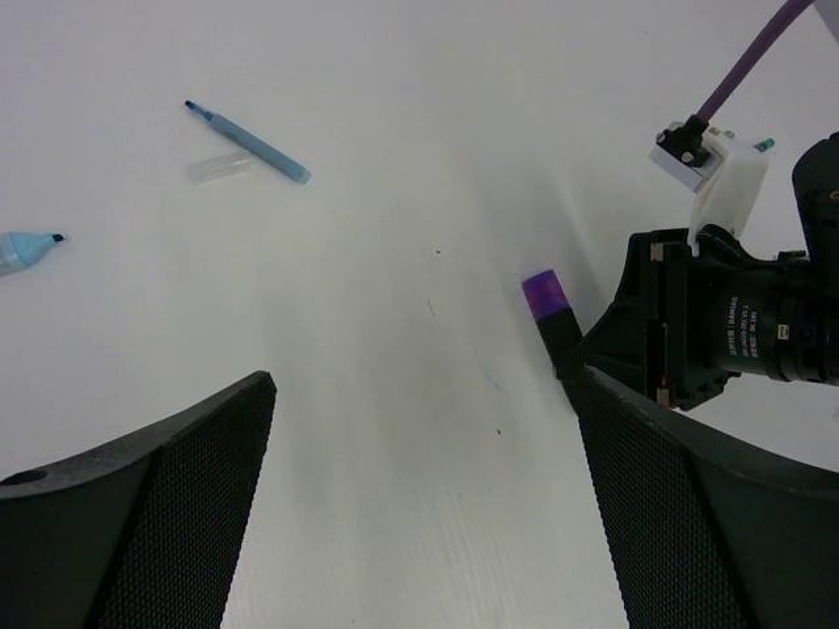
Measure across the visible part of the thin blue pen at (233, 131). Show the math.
Real span ≈ 10.7 cm
Endpoints: (185, 101), (308, 179)
Span in the image = √((308 - 185)² + (179 - 101)²) = 146 px
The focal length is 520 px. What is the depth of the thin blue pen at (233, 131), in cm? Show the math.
Distance from the camera = focal length × real span / span in the image = 520 × 10.7 / 146 = 38.1 cm
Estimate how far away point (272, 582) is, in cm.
28.9
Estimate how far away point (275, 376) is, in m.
0.33
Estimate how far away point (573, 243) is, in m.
0.41
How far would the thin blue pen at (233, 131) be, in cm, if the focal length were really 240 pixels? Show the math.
Distance from the camera = focal length × real span / span in the image = 240 × 10.7 / 146 = 17.6 cm
